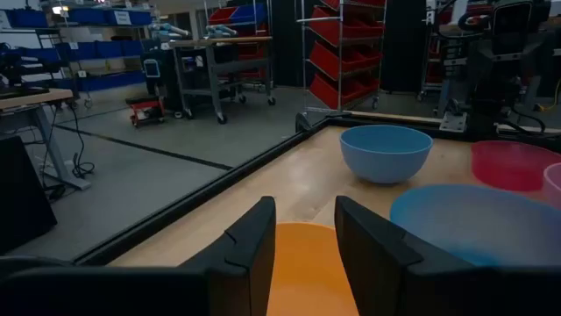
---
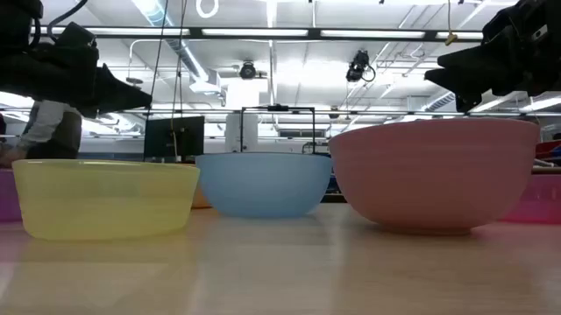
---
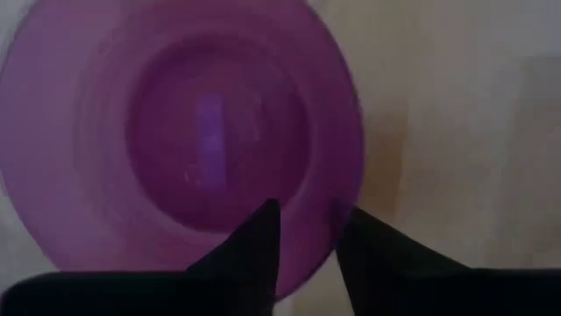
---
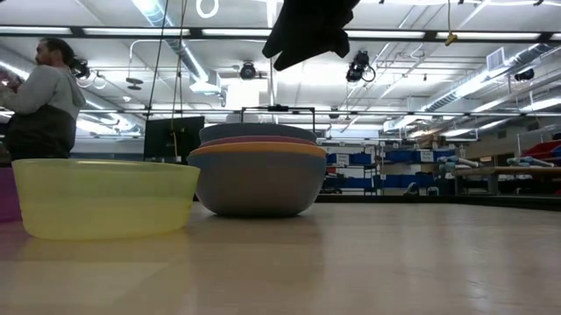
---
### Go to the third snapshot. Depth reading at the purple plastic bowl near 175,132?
0.132 meters.

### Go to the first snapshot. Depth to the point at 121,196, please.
It's about 1.816 meters away.

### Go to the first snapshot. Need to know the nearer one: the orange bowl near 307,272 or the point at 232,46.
The orange bowl near 307,272 is closer.

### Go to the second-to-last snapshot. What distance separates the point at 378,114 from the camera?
Maybe 0.123 meters.

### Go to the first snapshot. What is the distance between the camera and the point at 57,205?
1.751 meters.

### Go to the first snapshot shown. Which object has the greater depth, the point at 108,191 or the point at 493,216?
The point at 108,191.

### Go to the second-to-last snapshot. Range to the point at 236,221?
It's 0.134 meters away.

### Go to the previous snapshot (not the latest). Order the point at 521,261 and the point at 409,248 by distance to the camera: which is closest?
The point at 409,248 is closer to the camera.

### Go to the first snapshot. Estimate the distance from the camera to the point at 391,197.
Roughly 0.434 meters from the viewpoint.

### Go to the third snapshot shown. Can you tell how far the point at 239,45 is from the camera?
0.125 meters or so.

